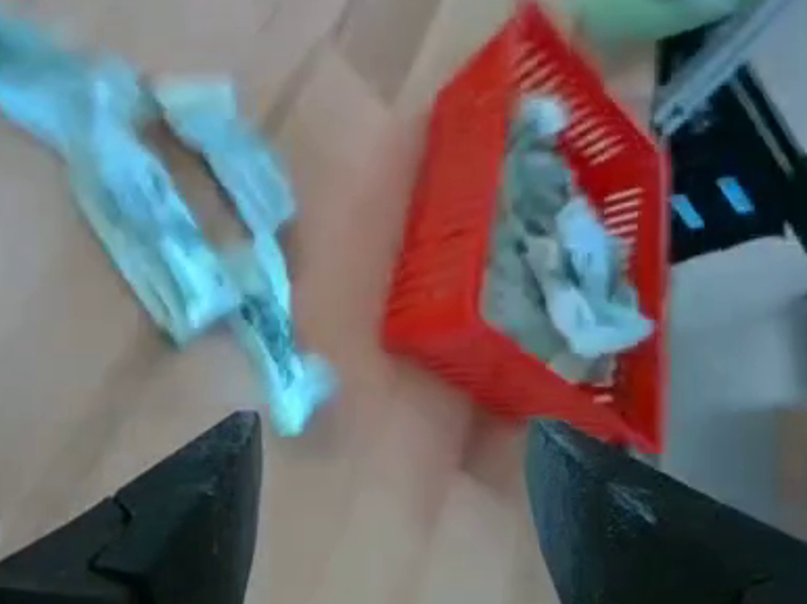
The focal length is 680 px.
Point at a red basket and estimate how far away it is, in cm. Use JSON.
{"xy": [435, 329], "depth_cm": 21.9}
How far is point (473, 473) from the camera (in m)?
0.268
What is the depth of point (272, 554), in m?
0.203
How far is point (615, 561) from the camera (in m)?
0.080
